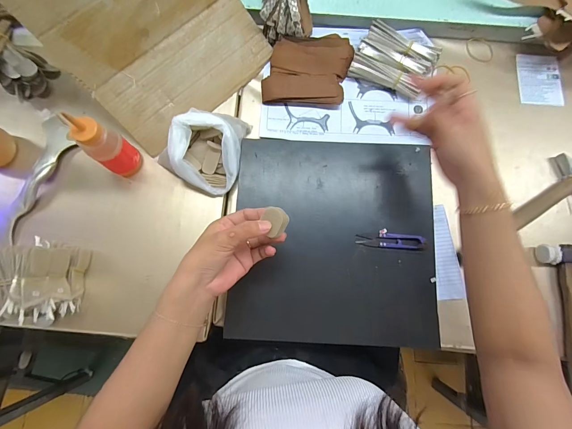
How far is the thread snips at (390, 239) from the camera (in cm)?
43.7
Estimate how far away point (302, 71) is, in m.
0.490
